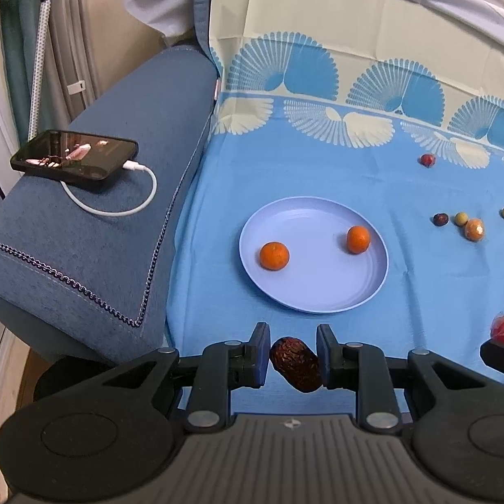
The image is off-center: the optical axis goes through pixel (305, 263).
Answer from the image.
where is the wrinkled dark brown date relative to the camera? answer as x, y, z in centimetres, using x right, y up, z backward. -0.2, -4.5, -13.0
